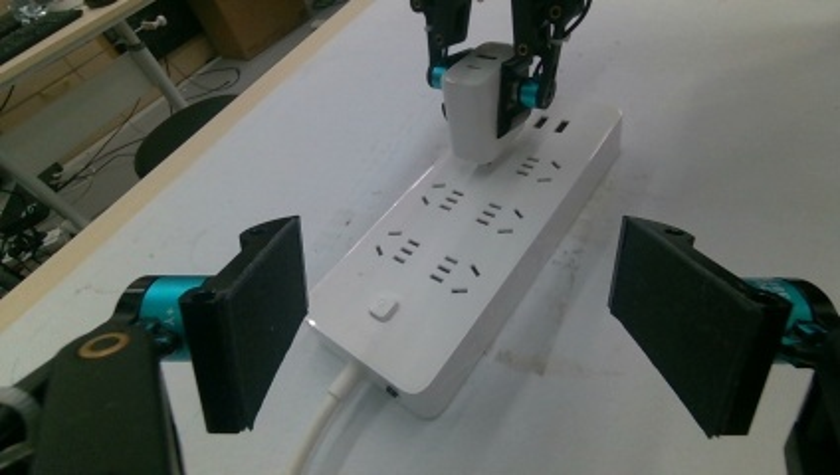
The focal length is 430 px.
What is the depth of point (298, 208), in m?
0.326
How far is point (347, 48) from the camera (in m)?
0.500
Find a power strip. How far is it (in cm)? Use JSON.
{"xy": [415, 301], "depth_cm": 20.8}
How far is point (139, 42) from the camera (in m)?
1.547
